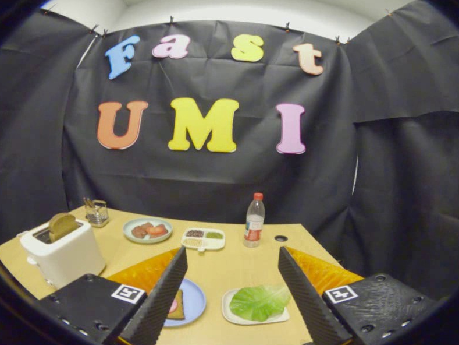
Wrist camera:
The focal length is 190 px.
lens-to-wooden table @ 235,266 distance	0.498 meters
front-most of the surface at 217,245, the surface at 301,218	the surface at 217,245
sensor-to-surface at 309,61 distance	0.898 meters
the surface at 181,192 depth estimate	0.965 meters
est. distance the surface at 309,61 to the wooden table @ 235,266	1.290 meters
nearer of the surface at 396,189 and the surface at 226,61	the surface at 396,189
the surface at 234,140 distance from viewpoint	0.962 meters
